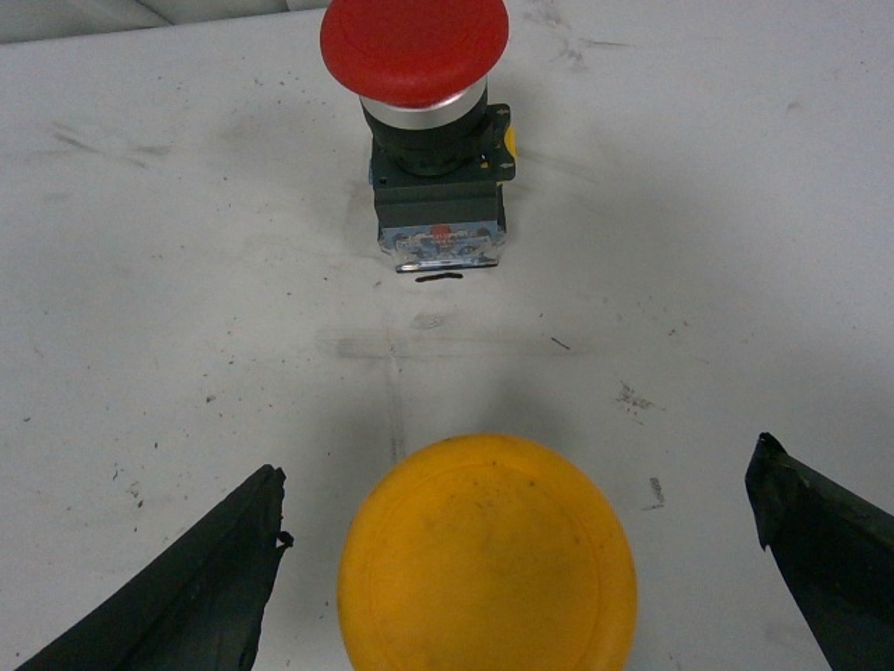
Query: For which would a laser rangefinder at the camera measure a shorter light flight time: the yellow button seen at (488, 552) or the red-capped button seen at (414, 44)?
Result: The yellow button.
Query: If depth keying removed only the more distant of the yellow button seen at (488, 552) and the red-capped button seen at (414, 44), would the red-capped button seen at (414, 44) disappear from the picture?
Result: Yes.
